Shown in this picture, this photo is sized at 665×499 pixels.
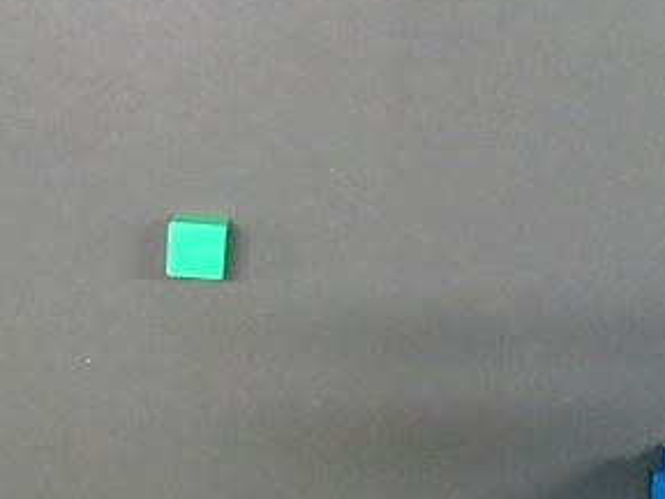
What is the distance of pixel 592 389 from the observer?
0.633 metres

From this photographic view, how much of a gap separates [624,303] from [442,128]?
0.572 ft

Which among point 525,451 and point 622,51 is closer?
point 622,51

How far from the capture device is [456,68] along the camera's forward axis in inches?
23.23

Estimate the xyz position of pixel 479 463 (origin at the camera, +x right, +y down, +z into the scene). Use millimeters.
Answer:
(102, 150, 637)

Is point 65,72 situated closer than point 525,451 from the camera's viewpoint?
Yes

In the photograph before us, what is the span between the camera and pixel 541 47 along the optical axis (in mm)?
591

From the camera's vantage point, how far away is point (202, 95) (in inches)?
22.91

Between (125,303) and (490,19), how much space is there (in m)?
0.305

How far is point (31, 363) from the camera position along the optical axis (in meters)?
0.603

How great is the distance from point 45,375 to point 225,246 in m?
0.159

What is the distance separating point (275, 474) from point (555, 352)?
211 mm

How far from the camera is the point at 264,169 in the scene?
23.35 inches

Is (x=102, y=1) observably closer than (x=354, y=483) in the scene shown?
Yes

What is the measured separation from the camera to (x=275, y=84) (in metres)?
0.584

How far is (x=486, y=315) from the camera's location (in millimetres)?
620

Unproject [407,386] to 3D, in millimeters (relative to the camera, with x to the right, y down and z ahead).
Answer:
(51, 95, 624)

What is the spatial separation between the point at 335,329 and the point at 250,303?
0.061m

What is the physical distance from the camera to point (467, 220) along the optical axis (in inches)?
23.93

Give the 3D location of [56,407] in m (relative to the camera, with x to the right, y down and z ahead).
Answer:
(-0.192, 0.110, 0.610)

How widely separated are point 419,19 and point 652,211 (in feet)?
0.664
